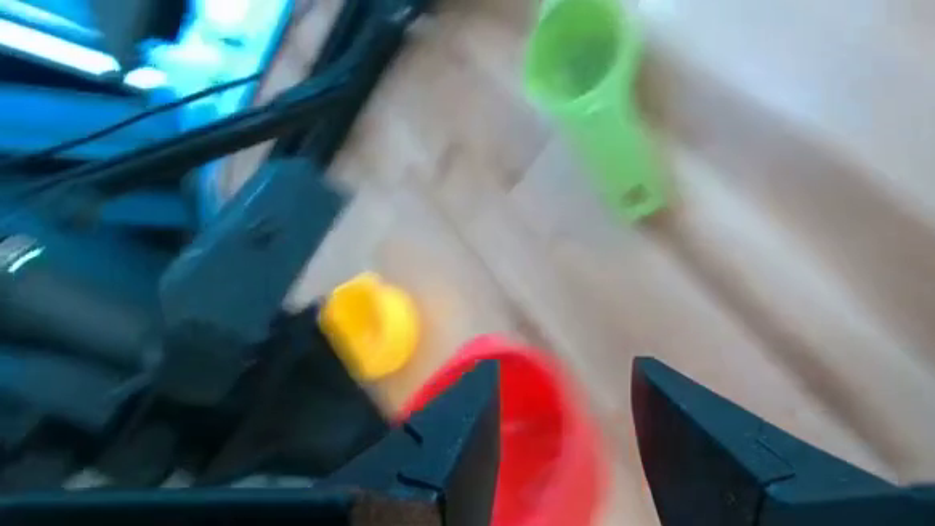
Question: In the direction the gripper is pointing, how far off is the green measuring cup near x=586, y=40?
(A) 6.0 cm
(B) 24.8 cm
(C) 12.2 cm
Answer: (B) 24.8 cm

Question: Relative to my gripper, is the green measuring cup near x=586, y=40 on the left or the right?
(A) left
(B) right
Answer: (B) right

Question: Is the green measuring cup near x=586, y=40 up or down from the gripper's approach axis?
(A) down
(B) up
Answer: (B) up

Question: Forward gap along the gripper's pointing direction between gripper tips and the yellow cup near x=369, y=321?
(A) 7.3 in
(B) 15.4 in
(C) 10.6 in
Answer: (C) 10.6 in

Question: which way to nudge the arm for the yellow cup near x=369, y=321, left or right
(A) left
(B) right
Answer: (A) left

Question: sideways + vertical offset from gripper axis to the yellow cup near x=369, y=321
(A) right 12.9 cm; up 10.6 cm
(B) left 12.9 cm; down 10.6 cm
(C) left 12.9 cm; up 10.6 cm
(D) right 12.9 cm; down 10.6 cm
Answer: (B) left 12.9 cm; down 10.6 cm

